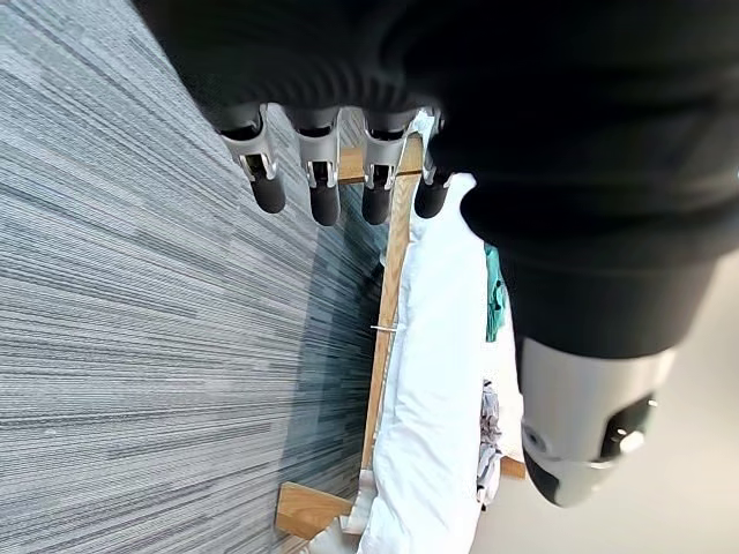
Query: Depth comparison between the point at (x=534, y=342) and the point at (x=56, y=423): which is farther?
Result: the point at (x=56, y=423)
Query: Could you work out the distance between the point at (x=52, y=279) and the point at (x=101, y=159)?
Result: 0.208 m
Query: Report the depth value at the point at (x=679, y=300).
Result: 0.062 m
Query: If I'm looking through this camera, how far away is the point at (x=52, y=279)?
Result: 0.554 m
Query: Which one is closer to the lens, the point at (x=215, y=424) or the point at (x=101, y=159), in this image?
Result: the point at (x=101, y=159)
